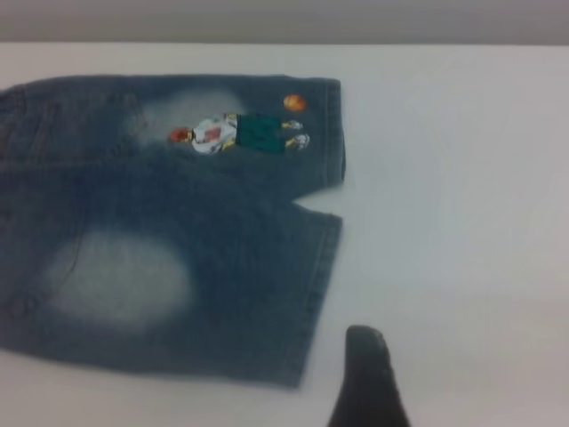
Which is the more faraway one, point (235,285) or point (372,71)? point (372,71)
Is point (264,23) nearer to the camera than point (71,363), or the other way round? point (71,363)
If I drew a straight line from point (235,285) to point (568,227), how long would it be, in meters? 0.318
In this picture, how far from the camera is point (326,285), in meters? 0.498
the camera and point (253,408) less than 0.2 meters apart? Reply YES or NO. NO
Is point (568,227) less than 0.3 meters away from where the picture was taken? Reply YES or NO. NO
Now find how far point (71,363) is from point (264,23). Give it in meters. 0.535
